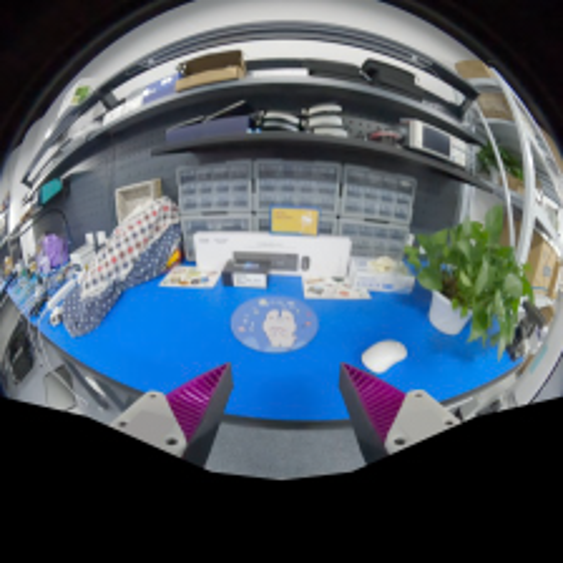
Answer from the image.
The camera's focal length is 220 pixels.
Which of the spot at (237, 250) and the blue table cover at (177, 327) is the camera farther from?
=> The spot at (237, 250)
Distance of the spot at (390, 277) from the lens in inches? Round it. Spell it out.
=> Twenty-five inches
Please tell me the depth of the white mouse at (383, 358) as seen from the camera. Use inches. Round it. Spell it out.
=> Sixteen inches
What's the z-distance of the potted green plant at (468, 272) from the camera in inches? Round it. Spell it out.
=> Fourteen inches
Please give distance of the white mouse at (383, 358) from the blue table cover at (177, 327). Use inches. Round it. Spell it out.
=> Nineteen inches
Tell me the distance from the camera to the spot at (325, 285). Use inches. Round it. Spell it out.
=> Twenty-eight inches
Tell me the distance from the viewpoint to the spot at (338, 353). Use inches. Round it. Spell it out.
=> Eighteen inches
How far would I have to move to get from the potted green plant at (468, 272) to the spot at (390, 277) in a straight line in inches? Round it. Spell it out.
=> Eleven inches
